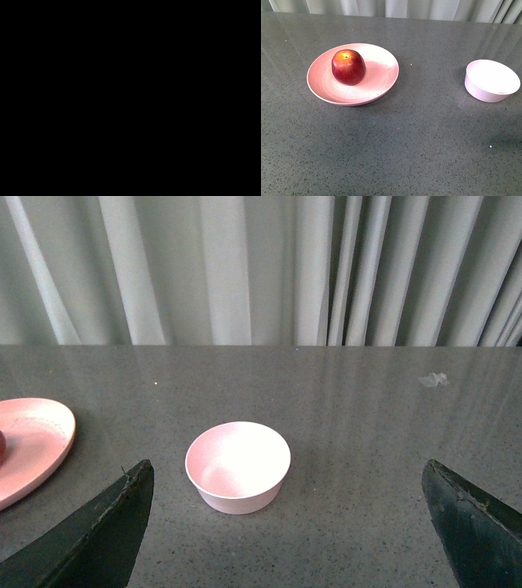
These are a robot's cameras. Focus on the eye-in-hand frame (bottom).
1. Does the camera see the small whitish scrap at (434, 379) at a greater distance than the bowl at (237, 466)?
yes
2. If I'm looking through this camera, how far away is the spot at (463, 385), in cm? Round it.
around 58 centimetres
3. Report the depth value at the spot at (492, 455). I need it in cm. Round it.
around 43 centimetres
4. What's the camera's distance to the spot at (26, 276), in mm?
around 666 millimetres
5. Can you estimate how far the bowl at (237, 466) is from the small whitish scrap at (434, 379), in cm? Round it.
around 41 centimetres
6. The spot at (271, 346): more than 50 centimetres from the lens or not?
yes
